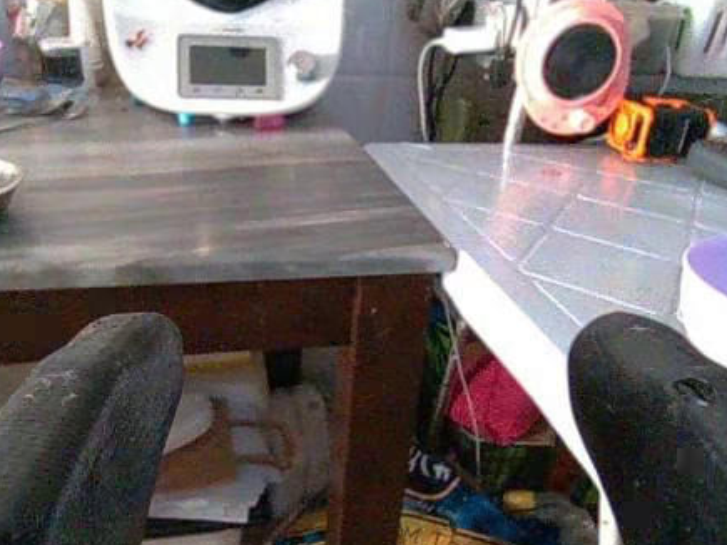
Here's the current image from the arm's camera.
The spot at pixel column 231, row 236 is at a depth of 19.9in.
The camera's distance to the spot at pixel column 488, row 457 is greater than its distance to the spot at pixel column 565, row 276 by 22.0in.
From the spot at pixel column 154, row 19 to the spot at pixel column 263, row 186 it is 13.4in.
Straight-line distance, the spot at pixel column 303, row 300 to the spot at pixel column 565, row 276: 7.6in.
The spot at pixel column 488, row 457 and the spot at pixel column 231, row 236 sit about 27.1in from each other.
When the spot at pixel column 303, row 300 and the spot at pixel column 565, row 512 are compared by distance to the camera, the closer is the spot at pixel column 303, row 300.
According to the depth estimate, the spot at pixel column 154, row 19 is 32.2in from the camera.
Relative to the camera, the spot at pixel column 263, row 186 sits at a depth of 24.4in.
